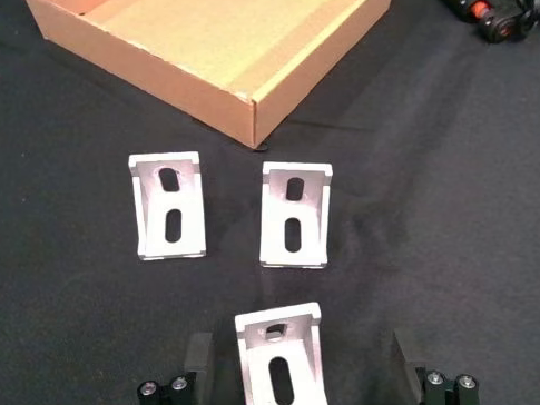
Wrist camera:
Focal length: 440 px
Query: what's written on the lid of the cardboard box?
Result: the box has no lid on
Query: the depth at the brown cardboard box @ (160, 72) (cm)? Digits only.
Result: 27.9
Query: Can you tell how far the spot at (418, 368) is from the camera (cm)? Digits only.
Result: 14.3
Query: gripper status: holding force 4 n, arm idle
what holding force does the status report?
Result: 4 n
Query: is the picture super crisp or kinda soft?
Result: it's a bit soft and grainy, though the main shapes are still clear.
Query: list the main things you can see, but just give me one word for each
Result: brackets, box, cloth, gripper, screws
